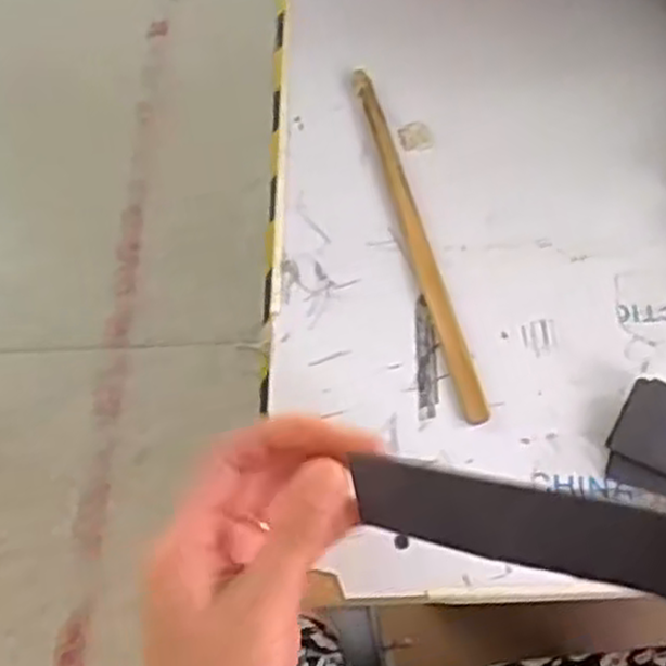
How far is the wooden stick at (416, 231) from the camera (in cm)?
53.7
